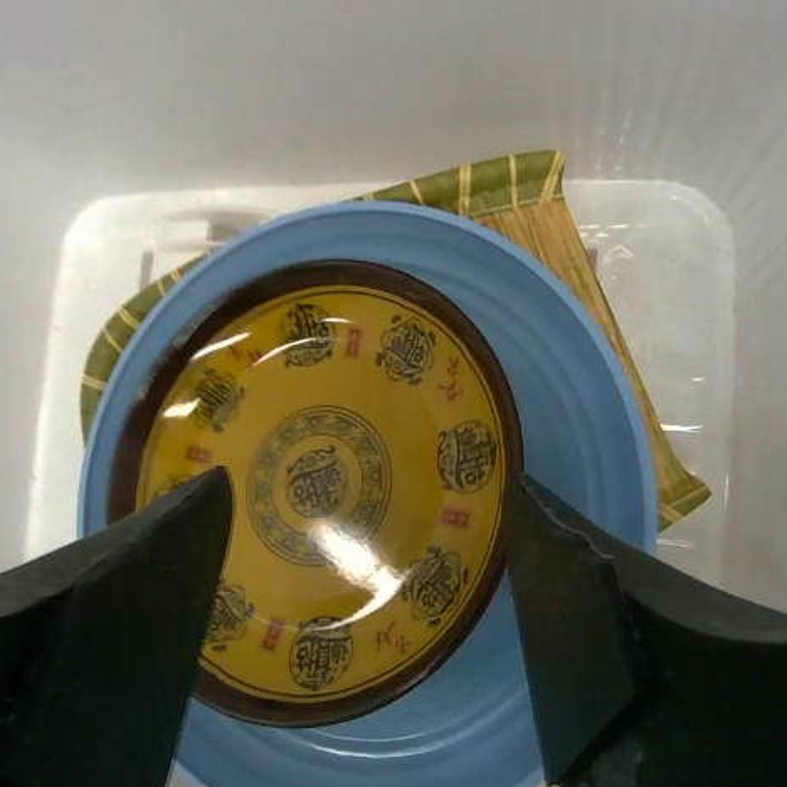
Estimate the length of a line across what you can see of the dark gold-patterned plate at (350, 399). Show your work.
Physical span ≈ 13.9 cm
Edges: (233, 293), (421, 680)
Apparent span = √((421 - 233)² + (680 - 293)²) = 430 px
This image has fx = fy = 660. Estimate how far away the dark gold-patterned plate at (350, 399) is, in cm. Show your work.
Depth = focal length · physical span / apparent span = 660 · 13.9 / 430 = 21.3 cm
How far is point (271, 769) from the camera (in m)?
0.212
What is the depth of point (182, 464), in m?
0.238
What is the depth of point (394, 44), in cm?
19.1
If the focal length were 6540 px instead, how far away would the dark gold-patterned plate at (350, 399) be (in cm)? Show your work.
Depth = focal length · physical span / apparent span = 6540 · 13.9 / 430 = 211.4 cm
